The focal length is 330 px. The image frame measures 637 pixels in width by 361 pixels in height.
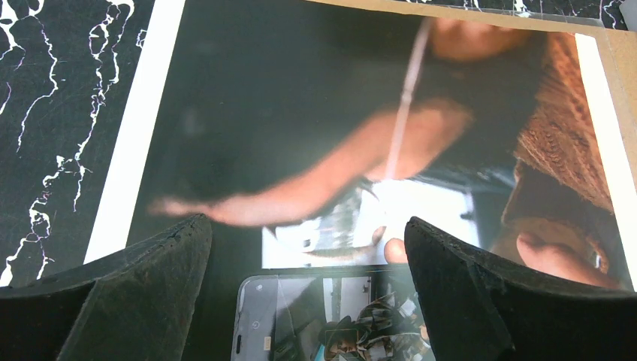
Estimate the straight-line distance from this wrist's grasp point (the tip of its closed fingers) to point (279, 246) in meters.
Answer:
0.03

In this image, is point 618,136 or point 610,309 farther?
point 618,136

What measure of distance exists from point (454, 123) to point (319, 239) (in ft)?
0.36

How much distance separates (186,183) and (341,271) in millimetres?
93

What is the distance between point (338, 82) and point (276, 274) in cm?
11.9

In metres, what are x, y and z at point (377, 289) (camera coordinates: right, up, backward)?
(0.032, -0.053, -0.162)

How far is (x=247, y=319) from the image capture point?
0.15 m

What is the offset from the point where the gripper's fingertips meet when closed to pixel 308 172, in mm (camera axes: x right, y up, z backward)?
(0, 24, -30)

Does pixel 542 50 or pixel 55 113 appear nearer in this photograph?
pixel 55 113

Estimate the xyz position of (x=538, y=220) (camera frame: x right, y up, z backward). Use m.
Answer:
(0.127, -0.021, -0.181)

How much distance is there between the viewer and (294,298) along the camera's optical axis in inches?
6.19

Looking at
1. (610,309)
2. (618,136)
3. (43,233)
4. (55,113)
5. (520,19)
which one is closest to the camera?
(610,309)

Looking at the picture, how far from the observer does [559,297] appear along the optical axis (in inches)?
2.32

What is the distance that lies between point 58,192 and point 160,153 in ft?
0.18

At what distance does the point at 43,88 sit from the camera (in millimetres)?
186

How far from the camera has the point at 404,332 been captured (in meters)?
0.16

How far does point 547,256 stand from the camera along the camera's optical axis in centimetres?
17.5

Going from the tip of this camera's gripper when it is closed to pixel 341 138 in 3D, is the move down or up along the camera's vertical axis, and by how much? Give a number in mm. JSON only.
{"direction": "up", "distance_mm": 44}

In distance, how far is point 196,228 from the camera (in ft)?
0.42

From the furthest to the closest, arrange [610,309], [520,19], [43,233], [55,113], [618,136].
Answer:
[520,19] → [618,136] → [55,113] → [43,233] → [610,309]

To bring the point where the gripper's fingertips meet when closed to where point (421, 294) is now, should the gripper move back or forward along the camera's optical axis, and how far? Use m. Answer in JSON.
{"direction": "back", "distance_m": 0.019}

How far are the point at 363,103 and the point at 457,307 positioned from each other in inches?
5.22

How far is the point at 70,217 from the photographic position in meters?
0.16

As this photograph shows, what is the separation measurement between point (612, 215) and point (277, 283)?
0.642ft

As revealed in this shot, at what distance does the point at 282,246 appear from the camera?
0.541 ft

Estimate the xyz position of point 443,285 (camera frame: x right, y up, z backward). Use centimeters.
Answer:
(4.3, -3.4, -10.7)

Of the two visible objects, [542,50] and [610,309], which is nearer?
[610,309]
